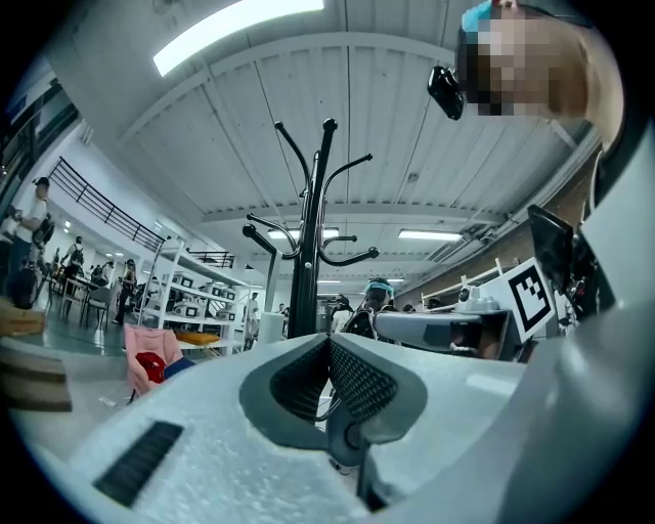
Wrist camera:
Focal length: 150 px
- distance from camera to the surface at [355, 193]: 2.14 m
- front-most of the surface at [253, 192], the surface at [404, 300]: the surface at [253, 192]
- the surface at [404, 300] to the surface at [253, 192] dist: 5.47 m
